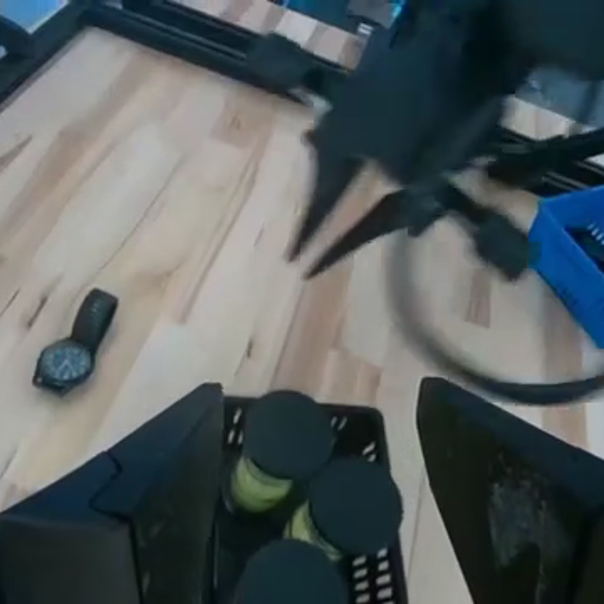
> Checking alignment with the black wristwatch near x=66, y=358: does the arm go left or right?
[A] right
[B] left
B
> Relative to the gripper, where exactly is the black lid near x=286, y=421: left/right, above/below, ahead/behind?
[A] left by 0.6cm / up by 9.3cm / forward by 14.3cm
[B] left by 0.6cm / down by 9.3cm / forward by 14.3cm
B
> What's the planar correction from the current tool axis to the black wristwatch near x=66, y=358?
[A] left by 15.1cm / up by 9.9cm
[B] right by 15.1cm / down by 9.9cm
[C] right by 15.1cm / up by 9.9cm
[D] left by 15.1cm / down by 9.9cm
D
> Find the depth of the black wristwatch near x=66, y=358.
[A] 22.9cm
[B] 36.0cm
B
